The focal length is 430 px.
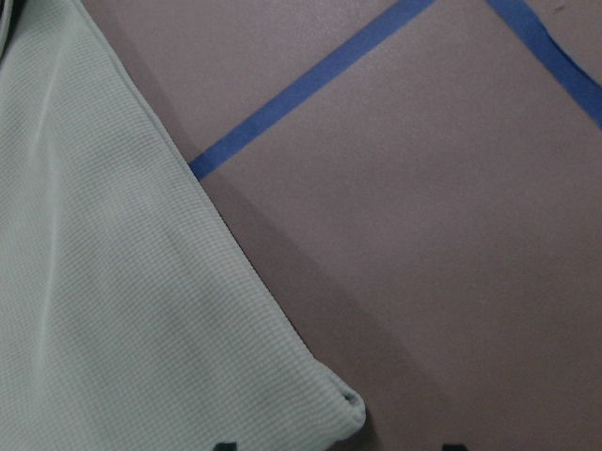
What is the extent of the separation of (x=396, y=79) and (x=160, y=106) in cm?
11.1

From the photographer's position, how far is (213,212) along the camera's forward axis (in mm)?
184

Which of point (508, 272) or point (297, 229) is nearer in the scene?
point (508, 272)

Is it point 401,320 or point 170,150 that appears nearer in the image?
point 401,320

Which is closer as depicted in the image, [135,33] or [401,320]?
[401,320]

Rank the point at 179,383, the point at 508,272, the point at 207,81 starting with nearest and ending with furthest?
the point at 508,272
the point at 179,383
the point at 207,81

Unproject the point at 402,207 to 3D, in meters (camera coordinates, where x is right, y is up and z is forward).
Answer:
(0.039, 0.007, 0.168)

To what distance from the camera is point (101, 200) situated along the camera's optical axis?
19.6cm

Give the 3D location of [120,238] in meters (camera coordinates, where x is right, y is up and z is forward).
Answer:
(-0.078, -0.006, 0.187)

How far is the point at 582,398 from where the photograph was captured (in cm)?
14.3

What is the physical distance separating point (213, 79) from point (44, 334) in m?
0.139

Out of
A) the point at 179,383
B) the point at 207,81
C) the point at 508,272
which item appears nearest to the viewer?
the point at 508,272

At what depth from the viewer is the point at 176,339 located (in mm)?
176

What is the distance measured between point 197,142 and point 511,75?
0.133 metres

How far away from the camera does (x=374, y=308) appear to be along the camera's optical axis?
0.545ft

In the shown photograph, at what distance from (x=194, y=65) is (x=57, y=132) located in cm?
7.6

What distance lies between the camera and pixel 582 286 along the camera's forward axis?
147mm

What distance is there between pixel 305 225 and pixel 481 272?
2.72 inches

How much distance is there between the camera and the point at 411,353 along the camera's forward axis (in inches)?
6.30

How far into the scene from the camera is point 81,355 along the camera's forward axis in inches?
7.39

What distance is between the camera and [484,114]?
163 millimetres

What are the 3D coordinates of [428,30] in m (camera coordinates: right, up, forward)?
(0.050, 0.078, 0.174)
